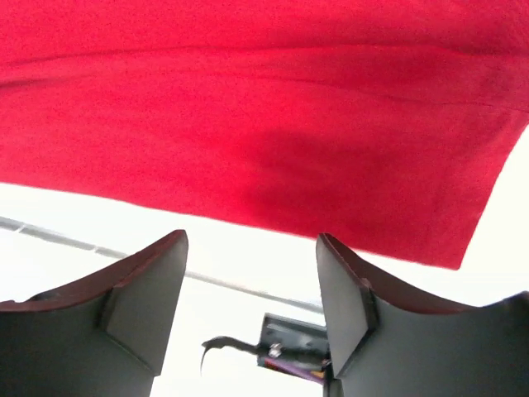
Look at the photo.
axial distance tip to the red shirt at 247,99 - 85 mm
